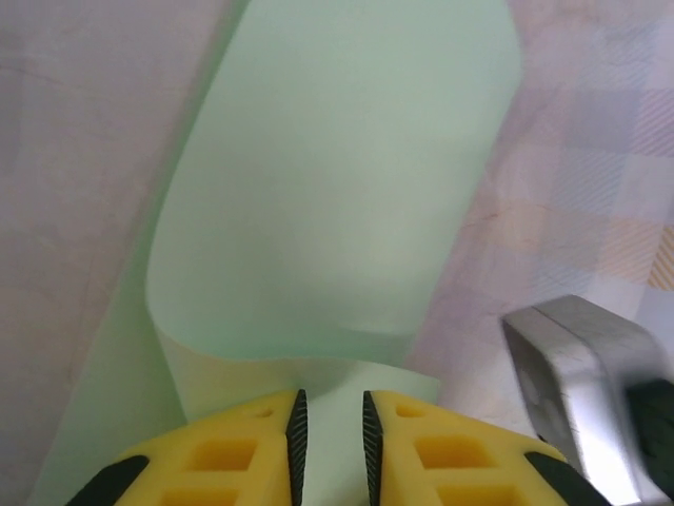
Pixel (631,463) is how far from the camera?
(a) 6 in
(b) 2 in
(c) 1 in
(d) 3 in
d
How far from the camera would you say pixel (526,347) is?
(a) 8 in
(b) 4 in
b
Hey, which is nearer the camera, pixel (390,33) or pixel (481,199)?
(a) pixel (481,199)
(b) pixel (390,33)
b
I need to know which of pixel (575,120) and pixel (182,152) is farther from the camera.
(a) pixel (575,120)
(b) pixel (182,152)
a
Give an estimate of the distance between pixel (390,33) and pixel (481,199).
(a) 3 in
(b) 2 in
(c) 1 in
a
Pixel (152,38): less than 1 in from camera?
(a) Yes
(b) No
b
